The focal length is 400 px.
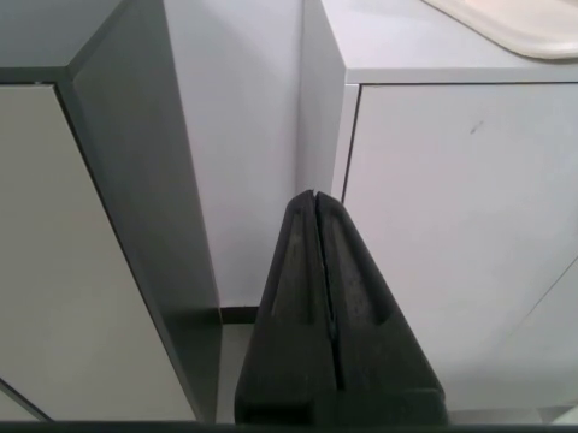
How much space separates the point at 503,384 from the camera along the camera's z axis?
61.7 centimetres

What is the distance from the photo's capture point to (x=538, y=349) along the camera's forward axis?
529mm

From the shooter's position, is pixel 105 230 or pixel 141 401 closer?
pixel 105 230

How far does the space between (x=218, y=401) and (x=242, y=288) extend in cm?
24.0

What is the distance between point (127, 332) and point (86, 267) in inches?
4.88

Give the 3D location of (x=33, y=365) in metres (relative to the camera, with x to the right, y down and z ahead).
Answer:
(-0.338, 0.196, 0.506)

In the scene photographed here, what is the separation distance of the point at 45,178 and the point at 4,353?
1.049 ft

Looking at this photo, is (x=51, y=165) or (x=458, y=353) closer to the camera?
(x=51, y=165)

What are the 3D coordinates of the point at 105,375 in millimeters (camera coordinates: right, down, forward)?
(-256, 223, 538)

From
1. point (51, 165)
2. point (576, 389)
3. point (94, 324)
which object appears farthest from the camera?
point (576, 389)

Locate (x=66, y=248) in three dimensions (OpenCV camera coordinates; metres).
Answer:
(-0.204, 0.029, 0.355)

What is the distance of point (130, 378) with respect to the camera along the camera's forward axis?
549mm

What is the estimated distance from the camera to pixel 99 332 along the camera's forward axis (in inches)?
18.07

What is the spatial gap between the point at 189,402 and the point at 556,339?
535 millimetres

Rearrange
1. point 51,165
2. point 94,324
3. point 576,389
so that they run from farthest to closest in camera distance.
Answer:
point 576,389 > point 94,324 > point 51,165

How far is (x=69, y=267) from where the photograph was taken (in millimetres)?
374

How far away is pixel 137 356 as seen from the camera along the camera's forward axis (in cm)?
50.4

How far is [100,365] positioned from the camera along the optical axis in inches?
20.27

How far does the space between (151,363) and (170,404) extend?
149 mm

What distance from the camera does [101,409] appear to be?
626mm

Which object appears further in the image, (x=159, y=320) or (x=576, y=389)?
(x=576, y=389)

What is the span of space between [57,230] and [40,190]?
1.84 inches

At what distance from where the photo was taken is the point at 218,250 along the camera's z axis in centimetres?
78.0
